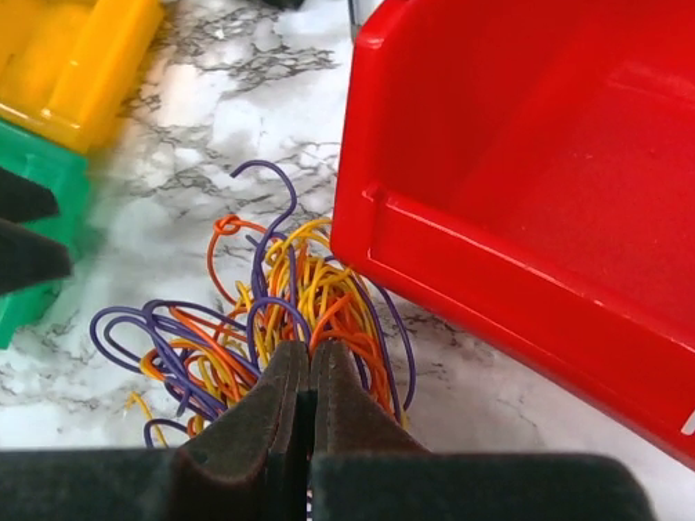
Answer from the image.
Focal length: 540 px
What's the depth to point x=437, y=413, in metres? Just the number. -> 0.209
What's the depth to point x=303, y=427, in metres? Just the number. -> 0.086
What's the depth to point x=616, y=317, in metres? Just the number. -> 0.115
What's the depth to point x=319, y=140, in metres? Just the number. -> 0.271
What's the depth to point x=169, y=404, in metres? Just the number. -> 0.271
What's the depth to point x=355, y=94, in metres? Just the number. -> 0.142
